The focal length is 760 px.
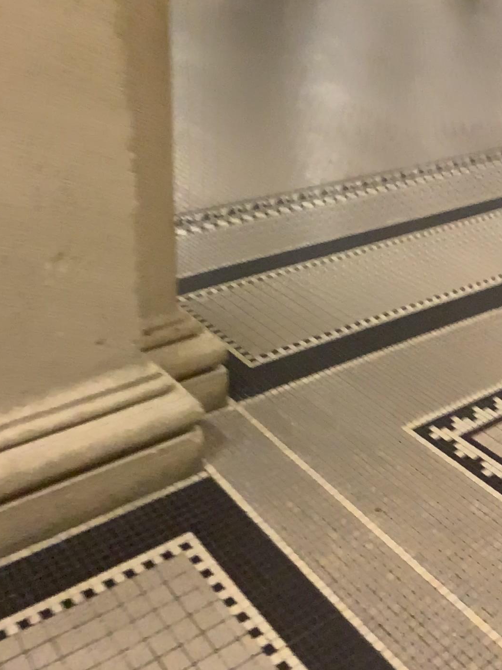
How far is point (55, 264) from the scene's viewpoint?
4.58 feet

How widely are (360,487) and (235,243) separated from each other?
4.56 feet

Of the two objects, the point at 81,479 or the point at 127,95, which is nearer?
the point at 127,95

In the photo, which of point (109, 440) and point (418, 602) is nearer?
point (418, 602)

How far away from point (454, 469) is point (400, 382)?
0.36 meters

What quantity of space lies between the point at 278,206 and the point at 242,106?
1527mm

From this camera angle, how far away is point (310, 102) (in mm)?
4630

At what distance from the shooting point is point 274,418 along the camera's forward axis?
189 cm

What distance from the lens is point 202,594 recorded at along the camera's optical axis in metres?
1.41

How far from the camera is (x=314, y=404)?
76.8 inches

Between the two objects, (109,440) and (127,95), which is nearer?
(127,95)

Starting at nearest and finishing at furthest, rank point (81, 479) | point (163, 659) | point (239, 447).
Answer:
point (163, 659) < point (81, 479) < point (239, 447)

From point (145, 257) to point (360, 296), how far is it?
985 mm

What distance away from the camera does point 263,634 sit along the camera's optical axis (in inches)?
52.7

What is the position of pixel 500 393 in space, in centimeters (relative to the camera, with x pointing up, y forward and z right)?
(-16, 201, 66)

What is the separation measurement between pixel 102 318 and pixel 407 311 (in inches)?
47.4

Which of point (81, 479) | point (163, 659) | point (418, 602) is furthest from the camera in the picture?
point (81, 479)

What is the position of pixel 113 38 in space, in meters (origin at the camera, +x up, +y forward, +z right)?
(0.50, 1.28, -0.23)

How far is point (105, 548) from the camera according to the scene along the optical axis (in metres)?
1.51

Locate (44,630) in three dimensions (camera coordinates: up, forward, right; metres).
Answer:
(-0.50, 1.34, -0.35)

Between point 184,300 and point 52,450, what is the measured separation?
100 centimetres

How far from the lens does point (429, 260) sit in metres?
2.77

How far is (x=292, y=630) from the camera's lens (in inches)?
53.0
